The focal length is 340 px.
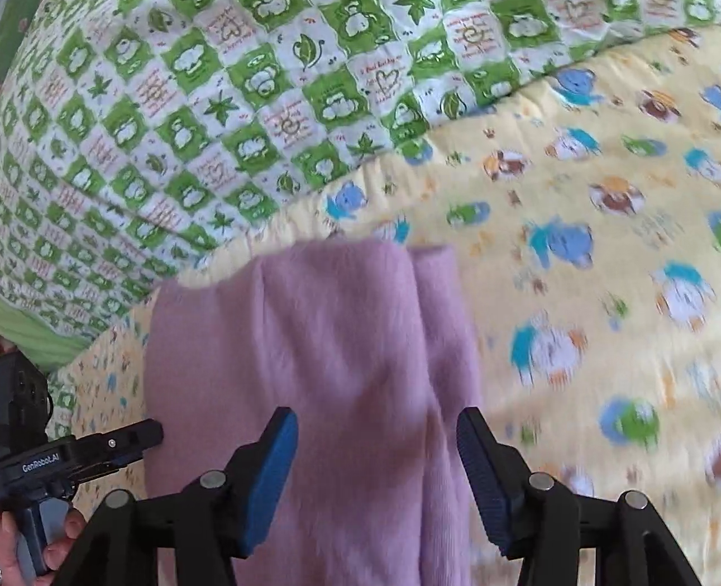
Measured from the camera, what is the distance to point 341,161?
0.866 ft

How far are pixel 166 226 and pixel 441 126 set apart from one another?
27.2 cm

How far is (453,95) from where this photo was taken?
0.713 ft

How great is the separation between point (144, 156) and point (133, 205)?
0.06m

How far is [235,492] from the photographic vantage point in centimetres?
7.0

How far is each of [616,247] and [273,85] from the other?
0.24 m

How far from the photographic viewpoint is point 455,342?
0.507 ft

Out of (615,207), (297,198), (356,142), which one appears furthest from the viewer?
(297,198)

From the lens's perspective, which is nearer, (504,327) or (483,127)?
(504,327)

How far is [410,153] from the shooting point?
239mm

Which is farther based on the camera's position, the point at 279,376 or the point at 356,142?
the point at 356,142

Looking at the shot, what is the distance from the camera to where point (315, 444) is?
0.510 feet

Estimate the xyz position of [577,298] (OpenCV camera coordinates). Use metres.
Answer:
(0.100, 0.001, 0.136)

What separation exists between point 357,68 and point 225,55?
0.317ft

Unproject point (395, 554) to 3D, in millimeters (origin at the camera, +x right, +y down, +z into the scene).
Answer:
(14, 110, 114)

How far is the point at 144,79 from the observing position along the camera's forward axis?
0.19 meters

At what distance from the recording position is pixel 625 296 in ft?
0.40

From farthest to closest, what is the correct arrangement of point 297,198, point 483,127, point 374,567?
point 297,198, point 483,127, point 374,567

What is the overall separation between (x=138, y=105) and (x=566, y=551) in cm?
34.3

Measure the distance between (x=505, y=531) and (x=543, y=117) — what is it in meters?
0.24

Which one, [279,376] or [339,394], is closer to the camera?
[339,394]

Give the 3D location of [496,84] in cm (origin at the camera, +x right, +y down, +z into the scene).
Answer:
(9.5, -15.3, 19.9)

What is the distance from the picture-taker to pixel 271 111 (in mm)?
227
